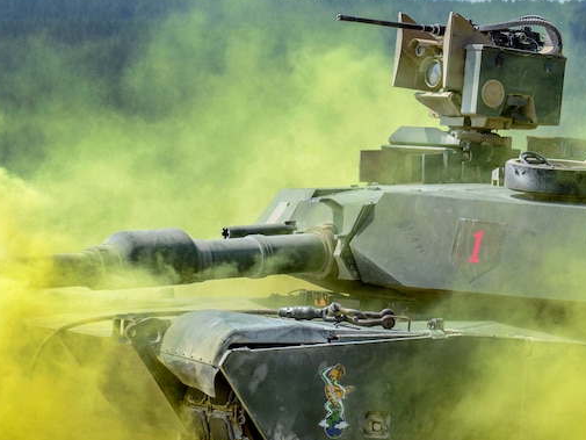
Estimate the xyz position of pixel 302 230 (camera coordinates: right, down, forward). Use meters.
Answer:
(0.07, 0.08, 19.47)

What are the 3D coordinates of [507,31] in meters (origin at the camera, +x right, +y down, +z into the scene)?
(1.86, -1.62, 22.72)

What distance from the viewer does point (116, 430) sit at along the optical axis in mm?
17042

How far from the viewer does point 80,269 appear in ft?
52.9

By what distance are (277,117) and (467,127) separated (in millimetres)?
27047

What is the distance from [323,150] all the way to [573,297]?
82.4 ft

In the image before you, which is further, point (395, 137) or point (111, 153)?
point (111, 153)

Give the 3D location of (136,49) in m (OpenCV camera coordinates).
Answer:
(-3.80, -4.14, 64.05)

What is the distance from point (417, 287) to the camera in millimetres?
17591

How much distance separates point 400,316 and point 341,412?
1900 mm

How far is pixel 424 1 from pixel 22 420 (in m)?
63.3

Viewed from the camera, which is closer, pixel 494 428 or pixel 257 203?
pixel 494 428

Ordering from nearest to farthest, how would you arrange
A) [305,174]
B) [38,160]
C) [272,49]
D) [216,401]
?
[216,401] < [305,174] < [38,160] < [272,49]

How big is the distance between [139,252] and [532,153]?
346 cm

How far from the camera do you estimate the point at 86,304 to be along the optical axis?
721 inches

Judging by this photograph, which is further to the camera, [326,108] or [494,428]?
[326,108]

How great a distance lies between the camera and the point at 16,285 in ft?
52.3

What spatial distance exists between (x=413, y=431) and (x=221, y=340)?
1.44m

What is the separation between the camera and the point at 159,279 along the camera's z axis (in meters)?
16.9

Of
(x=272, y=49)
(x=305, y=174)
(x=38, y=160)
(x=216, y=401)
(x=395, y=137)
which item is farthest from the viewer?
(x=272, y=49)

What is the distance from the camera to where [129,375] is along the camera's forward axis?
1623 centimetres

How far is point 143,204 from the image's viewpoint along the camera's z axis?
1681 inches

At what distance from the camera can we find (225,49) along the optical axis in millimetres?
60178
